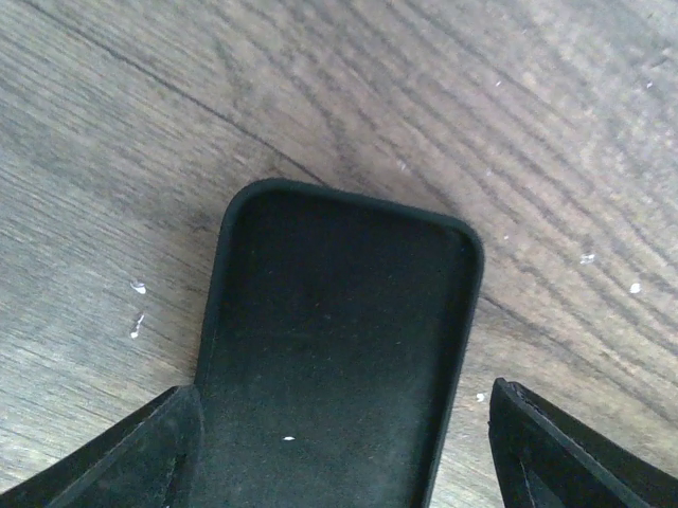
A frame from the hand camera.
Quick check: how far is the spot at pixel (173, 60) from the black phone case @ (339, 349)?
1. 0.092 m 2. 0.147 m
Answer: 1
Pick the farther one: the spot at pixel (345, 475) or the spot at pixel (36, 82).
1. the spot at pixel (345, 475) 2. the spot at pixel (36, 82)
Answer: 1
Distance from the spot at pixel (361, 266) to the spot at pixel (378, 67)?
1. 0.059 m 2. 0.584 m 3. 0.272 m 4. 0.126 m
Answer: 1
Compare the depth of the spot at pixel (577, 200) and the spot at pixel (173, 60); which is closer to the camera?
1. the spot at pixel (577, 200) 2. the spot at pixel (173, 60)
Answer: 2
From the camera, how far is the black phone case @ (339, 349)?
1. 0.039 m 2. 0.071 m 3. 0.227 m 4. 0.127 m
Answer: 4
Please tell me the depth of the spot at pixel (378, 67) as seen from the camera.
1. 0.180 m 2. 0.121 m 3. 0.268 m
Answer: 2
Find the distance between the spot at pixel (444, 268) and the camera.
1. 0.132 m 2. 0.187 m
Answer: 1
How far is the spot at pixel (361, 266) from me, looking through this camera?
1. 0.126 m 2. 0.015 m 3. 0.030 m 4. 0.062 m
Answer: 1
